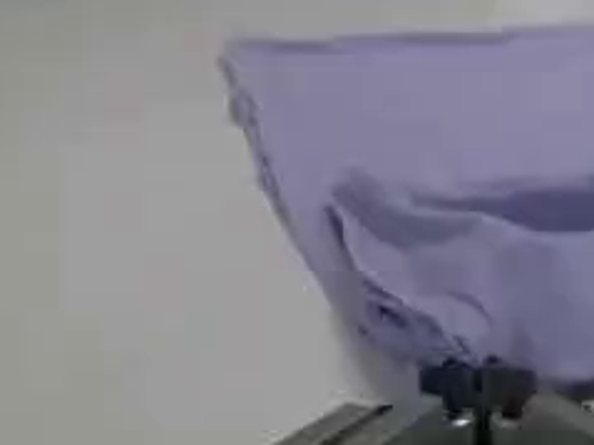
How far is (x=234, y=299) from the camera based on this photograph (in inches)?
10.21

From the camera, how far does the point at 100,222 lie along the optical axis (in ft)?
0.99

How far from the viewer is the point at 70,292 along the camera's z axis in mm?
267

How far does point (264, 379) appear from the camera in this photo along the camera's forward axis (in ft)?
0.75

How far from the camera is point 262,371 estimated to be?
0.757 feet

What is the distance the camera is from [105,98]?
15.86 inches

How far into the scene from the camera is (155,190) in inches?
12.69

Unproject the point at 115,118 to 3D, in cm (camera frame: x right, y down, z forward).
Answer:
(-7.9, -4.7, 38.2)

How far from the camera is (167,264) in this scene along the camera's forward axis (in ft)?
0.91

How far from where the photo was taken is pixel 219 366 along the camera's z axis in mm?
233

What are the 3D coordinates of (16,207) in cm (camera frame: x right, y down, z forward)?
(-9.9, -0.6, 31.5)
